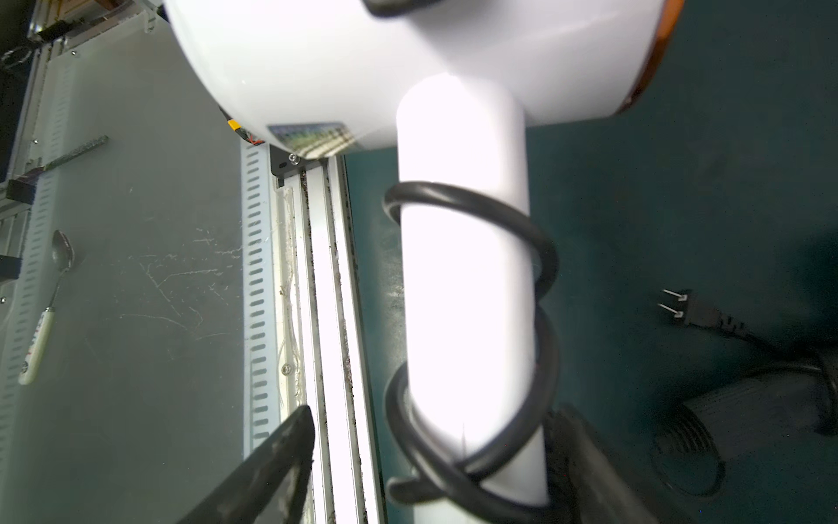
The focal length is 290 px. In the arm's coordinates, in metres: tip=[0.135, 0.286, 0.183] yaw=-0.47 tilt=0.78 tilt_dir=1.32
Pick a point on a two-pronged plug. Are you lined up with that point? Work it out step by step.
Two-pronged plug: at (691, 311)
Going straight down, the gripper lands at: (430, 422)
Error right in the picture: about 0.170 m
Error up in the picture: about 0.050 m
Picture right, in the arm's axes = (cos(yaw), sin(yaw)) = (cos(-0.47), sin(-0.47)) = (0.892, -0.453)
Picture up, in the arm's axes = (-sin(yaw), cos(yaw)) = (0.453, 0.892)
Move = error right * picture right + error up * picture up = 0.170 * (0.892, -0.453) + 0.050 * (0.453, 0.892) = (0.174, -0.032) m
Target = tip + move = (0.135, 0.286) + (0.174, -0.032) = (0.309, 0.254) m
Length of the move = sqrt(0.174^2 + (-0.032)^2) = 0.177 m
Lined up (within 0.02 m)? 0.177 >= 0.02, so no
